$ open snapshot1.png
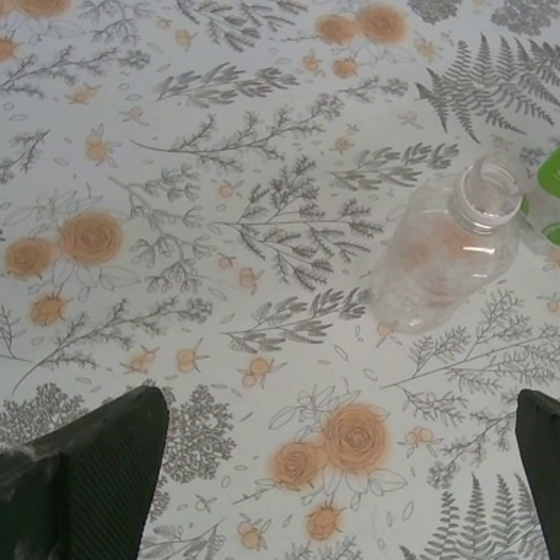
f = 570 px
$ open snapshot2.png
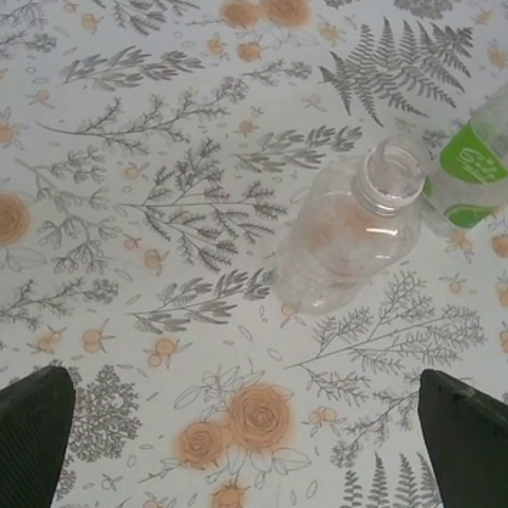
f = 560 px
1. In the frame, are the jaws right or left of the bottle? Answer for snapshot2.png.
Left
